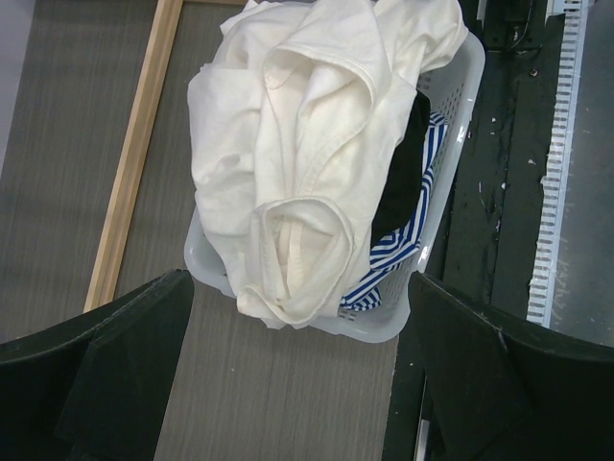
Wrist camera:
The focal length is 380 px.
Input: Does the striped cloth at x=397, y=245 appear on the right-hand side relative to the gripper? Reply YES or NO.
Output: YES
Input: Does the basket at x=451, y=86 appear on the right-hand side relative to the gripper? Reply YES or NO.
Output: YES
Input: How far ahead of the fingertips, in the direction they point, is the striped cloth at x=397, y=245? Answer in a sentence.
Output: To be level with the striped cloth at x=397, y=245, the gripper must still advance 14.8 centimeters.
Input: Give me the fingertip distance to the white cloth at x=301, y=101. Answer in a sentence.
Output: Distance from the claw tips to the white cloth at x=301, y=101 is estimated at 22.1 centimeters.
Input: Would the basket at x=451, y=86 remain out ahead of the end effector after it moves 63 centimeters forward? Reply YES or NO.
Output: NO
